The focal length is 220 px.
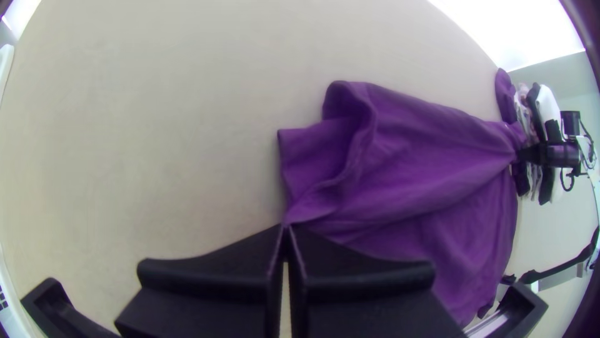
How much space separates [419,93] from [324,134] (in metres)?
0.140

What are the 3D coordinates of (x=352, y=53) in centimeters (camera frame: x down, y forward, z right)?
(-10.3, 15.9, 5.8)

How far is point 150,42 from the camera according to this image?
11.1 cm

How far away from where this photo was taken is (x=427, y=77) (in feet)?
0.634

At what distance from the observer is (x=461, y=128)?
0.555 feet

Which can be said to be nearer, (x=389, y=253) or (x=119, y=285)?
(x=119, y=285)

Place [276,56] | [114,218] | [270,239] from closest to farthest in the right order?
[270,239] < [114,218] < [276,56]

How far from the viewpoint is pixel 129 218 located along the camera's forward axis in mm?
105

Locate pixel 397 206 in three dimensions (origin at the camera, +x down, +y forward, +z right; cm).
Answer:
(2.5, 14.3, 8.3)

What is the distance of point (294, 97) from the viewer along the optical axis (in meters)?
0.141

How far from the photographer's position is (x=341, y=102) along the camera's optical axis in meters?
0.137

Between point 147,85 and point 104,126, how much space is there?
40mm

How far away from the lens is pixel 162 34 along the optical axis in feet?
0.371

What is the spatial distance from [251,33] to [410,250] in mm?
214

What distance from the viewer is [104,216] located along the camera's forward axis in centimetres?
9.9

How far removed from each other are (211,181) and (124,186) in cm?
5.8

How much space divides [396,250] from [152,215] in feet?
0.580

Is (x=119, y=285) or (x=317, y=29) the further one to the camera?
(x=317, y=29)

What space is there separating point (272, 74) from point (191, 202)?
98 mm

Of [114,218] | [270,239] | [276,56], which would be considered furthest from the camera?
[276,56]

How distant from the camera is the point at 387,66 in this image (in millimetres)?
172

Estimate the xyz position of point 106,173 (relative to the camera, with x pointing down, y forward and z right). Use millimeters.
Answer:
(0, 101, -112)
